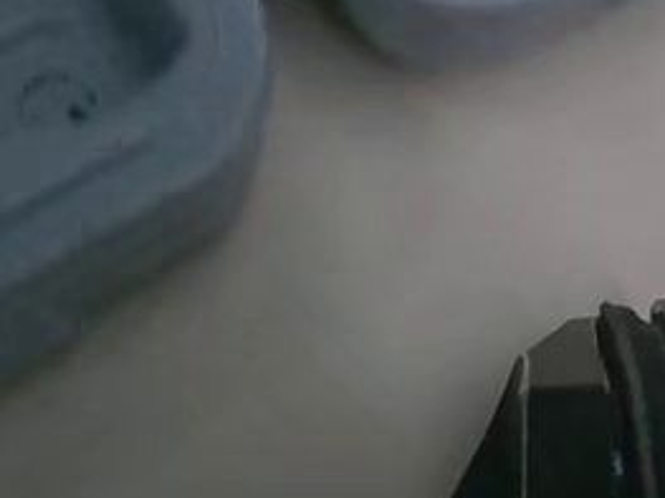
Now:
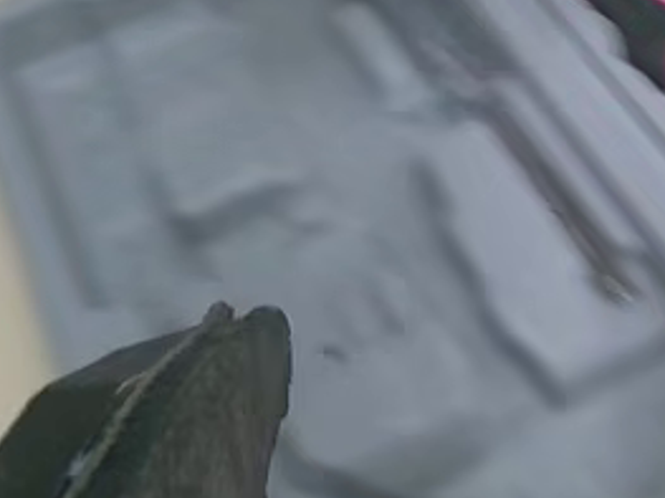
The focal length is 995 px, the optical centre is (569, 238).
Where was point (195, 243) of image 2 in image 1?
out of view
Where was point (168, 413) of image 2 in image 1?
on the gripper
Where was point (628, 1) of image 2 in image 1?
out of view
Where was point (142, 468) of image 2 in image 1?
on the gripper
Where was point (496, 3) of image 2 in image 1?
out of view
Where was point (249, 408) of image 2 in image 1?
on the gripper
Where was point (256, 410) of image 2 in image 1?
on the gripper
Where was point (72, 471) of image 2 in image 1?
on the gripper
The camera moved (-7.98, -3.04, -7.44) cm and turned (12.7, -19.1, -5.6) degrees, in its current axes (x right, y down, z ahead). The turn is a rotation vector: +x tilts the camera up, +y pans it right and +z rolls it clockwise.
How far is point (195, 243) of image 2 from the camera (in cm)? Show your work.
Match in image 1: out of view, so can't triangulate
Estimated depth ≈ 21.1 cm
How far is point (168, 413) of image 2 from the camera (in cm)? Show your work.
Match in image 1: it moves with the camera, so can't triangulate
Estimated depth ≈ 7.0 cm
